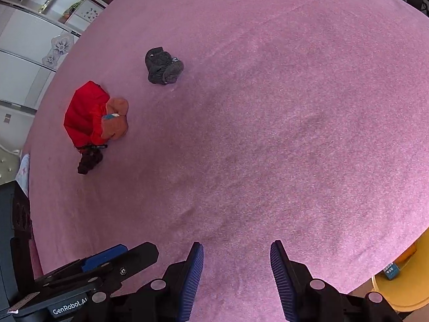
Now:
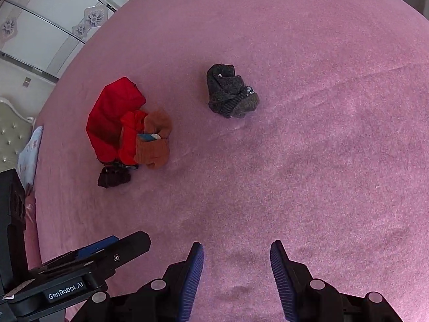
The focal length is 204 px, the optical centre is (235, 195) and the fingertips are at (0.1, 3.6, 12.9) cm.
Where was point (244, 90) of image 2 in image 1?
[170, 60]
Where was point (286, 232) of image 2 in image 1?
[212, 148]
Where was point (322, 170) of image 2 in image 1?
[232, 94]
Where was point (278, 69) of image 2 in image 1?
[198, 41]
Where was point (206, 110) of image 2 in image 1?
[150, 86]
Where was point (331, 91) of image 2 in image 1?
[237, 41]
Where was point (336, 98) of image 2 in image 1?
[241, 44]
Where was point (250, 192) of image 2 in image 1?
[183, 129]
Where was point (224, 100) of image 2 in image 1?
[156, 70]
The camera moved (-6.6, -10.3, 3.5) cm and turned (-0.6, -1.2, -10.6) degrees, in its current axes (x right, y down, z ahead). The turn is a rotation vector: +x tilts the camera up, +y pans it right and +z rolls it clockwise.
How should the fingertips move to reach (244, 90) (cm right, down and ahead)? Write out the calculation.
Match in image 1: (170, 60)
Lens distortion: too large to triangulate
Depth by eye ≈ 22.0 cm
Right of the camera ≈ 1.1 cm
Down from the camera ≈ -12.5 cm
Offset = (right, down, depth) - fingertips = (1.1, -12.5, 22.0) - (0.1, 3.6, 12.9) = (1.0, -16.1, 9.1) cm
Between the fingers? no
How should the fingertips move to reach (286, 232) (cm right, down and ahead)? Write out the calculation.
Match in image 1: (212, 148)
Lens distortion: small
Without the rotation = (212, 148) rotated by (0.6, 1.2, 10.6) degrees = (225, 143)
Disparity in y = 143 - 232 = -89 px
Pixels from centre = 143 - 195 = -52 px
Depth = (focal length × move down - pixels from centre × move ahead) / disparity = (204 × (-10.3) - (-52) × 3.5) / (-89) = (-2101.2 - (-182)) / (-89) = -1919.2 / (-89) = 21.6 cm
Right of the camera ≈ 5.6 cm
Down from the camera ≈ 4.1 cm
Offset = (right, down, depth) - fingertips = (5.6, 4.1, 21.6) - (0.1, 3.6, 12.9) = (5.5, 0.5, 8.7) cm
Between the fingers? no
